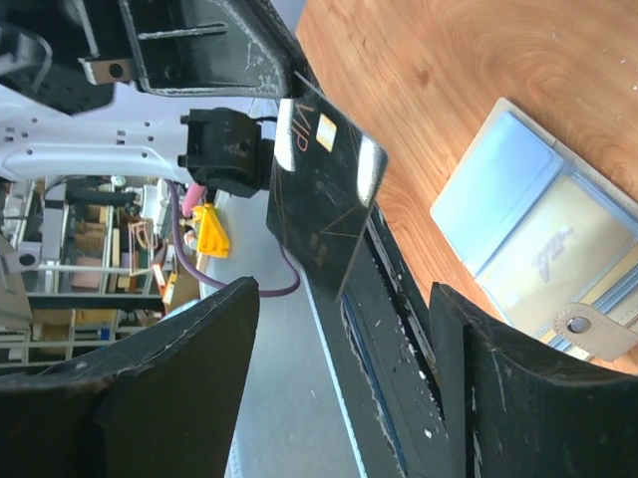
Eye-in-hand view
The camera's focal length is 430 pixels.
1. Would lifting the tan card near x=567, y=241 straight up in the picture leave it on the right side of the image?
yes
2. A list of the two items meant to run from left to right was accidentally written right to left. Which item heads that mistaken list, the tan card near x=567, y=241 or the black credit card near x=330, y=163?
the tan card
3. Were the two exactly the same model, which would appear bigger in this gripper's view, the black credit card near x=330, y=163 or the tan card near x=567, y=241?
the black credit card
